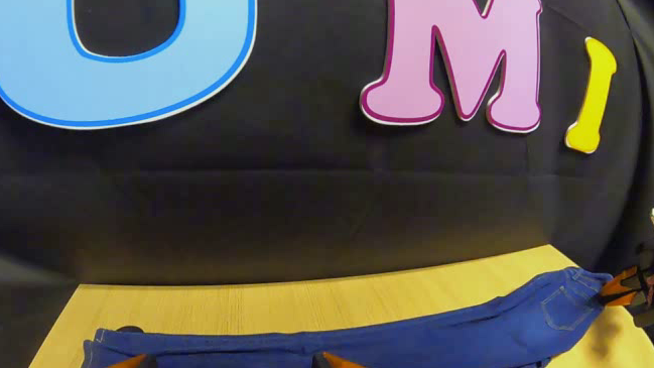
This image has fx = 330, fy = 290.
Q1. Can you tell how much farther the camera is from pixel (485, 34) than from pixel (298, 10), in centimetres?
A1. 5.2

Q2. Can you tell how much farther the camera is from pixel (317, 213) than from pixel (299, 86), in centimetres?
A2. 12.1

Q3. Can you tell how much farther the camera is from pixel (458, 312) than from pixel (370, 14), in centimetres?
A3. 22.3

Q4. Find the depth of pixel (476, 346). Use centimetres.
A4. 43.3

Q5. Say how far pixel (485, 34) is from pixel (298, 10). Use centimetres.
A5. 22.8

